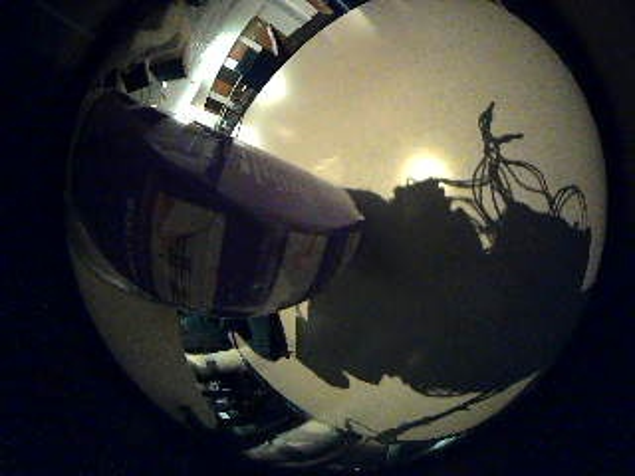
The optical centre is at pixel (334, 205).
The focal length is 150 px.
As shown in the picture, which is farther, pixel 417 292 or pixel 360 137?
pixel 360 137

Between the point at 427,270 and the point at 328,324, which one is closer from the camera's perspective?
the point at 427,270

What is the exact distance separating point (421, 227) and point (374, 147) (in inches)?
2.72

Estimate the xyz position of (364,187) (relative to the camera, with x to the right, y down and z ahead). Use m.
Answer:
(0.021, -0.010, 0.113)

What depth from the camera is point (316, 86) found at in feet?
0.622

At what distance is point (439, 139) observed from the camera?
82mm

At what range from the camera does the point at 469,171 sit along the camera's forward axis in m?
0.068

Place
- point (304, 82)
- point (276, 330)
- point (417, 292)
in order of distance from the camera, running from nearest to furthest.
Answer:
1. point (417, 292)
2. point (276, 330)
3. point (304, 82)

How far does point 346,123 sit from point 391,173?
7.3 centimetres

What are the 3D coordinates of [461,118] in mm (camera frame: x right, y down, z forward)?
(84, -56, 72)

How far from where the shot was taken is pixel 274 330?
0.134 meters

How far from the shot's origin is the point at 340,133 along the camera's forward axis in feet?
0.454

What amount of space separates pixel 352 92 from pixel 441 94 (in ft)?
0.309

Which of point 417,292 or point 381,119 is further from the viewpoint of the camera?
point 381,119

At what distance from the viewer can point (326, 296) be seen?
4.49 inches

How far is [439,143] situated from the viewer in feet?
0.268

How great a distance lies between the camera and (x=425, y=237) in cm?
8.1

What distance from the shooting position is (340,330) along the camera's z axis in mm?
98

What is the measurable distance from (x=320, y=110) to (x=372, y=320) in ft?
0.717

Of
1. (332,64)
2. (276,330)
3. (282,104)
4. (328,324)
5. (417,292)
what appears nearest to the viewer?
(417,292)

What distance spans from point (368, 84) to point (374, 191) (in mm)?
117

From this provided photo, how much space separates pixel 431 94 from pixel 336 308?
18.8cm

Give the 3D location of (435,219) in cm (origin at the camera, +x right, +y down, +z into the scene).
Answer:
(6.0, 1.1, 7.9)
